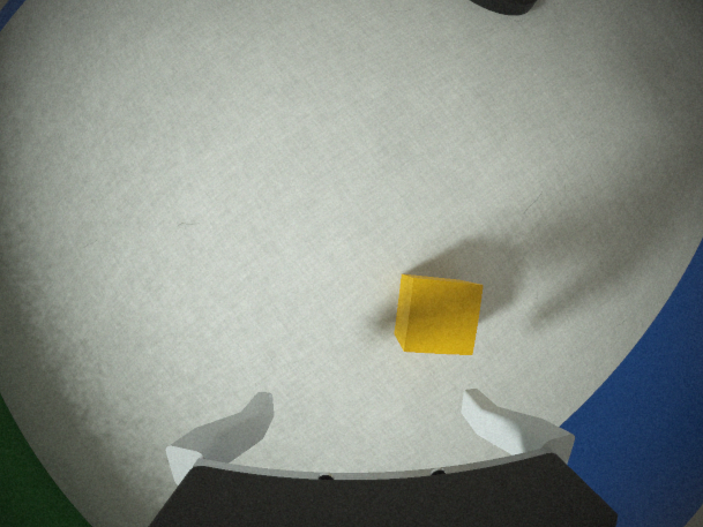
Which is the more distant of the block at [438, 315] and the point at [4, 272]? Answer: The point at [4, 272] is the farther one.
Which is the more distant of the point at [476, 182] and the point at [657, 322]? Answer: The point at [657, 322] is the farther one.
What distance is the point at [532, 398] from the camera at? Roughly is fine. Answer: Looks like 20 cm.
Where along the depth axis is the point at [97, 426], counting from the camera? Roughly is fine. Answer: 20 cm.
